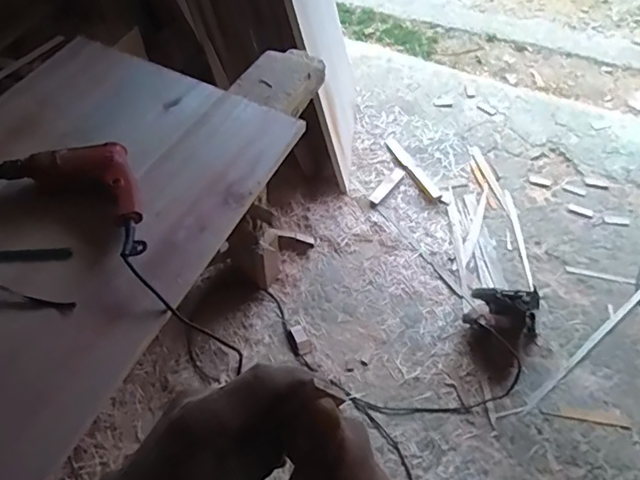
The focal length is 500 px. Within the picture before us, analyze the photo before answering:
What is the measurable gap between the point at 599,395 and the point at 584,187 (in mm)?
791

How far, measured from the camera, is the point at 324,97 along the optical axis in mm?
1726

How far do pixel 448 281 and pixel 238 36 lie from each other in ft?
3.390

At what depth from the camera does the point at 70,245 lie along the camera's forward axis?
2.433 feet

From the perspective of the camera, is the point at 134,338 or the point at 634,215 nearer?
the point at 134,338

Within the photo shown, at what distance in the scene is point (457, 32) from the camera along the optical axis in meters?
2.662

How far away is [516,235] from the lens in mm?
1798

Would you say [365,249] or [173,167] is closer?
[173,167]

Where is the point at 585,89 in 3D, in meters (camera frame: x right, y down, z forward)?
(1.229, -0.709, 2.445)

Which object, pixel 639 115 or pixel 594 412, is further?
pixel 639 115

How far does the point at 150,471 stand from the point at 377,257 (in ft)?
4.724

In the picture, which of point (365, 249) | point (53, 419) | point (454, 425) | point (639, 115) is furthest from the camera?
point (639, 115)

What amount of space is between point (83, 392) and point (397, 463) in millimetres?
947

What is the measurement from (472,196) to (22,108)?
149.6 cm

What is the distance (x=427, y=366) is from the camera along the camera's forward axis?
1.488 meters

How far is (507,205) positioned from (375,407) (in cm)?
90.9

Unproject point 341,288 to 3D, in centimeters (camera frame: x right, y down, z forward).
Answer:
(6.1, 15.1, 160.5)

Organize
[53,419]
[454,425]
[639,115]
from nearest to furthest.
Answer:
[53,419] < [454,425] < [639,115]

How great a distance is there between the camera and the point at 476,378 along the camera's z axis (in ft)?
4.842

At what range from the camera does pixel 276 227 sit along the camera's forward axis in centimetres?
165.3

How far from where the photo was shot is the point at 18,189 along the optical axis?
0.771 meters

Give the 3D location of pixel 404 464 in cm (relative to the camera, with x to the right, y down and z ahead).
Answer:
(21.2, 57.9, 134.2)

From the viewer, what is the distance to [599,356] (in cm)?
154.8
